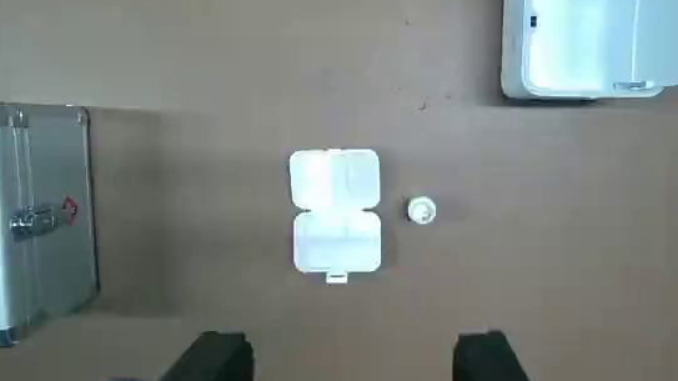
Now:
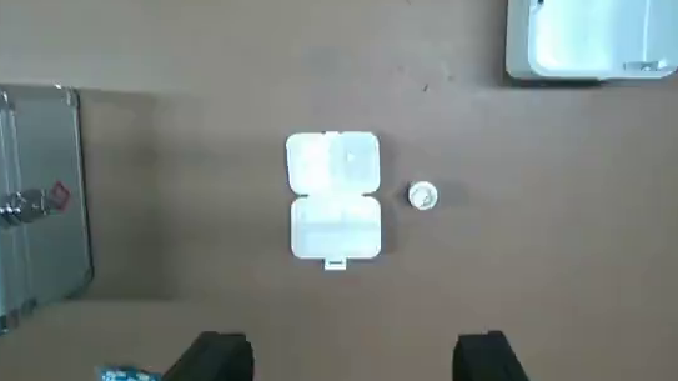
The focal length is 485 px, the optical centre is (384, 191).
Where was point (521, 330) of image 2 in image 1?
[518, 343]
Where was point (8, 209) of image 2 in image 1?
[20, 223]
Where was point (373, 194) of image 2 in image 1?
[374, 209]
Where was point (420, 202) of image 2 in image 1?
[419, 217]
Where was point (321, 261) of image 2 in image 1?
[323, 275]
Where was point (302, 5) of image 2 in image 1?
[306, 28]
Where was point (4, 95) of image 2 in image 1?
[19, 114]
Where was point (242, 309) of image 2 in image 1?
[245, 322]
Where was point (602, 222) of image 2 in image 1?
[596, 237]
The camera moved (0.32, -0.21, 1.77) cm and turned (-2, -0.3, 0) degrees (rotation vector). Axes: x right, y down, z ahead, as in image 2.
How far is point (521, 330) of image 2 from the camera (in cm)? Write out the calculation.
Match in image 1: (518, 343)
Lens distortion: small
With the camera's turn undone = (518, 343) rotated by (2, 0.3, 0) degrees = (519, 325)
Disparity in y = 325 − 330 = -5 px, too small to triangulate
Depth ≈ 63.6 cm
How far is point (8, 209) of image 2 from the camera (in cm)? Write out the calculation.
Match in image 1: (20, 223)
Lens distortion: small
With the camera's turn undone = (20, 223) rotated by (2, 0.3, 0) degrees = (25, 206)
Disparity in x = 25 − 8 = 17 px
Pixels from centre = 25 − 384 = -359 px
Depth = (focal length × move right − pixels from centre × move ahead) / disparity = (485 × 0.32 − (-359) × 1.77) / 17 = (155.2 − (-635.43)) / 17 = 790.63 / 17 = 46.5 cm
